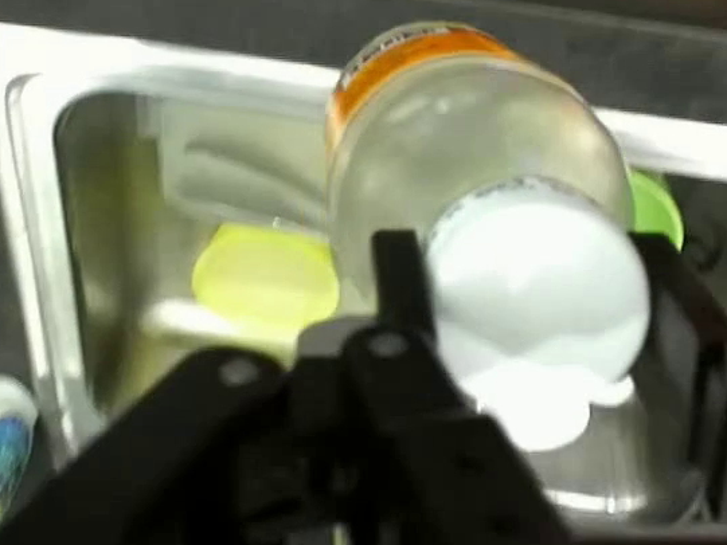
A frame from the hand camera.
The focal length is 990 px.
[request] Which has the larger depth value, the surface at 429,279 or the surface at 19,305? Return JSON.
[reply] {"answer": "surface at 19,305"}
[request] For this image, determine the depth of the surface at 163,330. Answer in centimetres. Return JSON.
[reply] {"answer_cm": 86.3}
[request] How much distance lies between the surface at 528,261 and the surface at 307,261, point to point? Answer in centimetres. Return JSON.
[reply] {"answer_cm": 63.1}
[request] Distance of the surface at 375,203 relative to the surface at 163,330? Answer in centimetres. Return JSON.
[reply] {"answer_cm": 70.1}
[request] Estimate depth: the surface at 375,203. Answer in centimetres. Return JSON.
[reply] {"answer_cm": 18.8}
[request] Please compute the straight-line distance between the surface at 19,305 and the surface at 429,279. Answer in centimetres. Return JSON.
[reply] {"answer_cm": 63.8}
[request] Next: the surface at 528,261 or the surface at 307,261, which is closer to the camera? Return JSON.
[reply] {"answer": "surface at 528,261"}
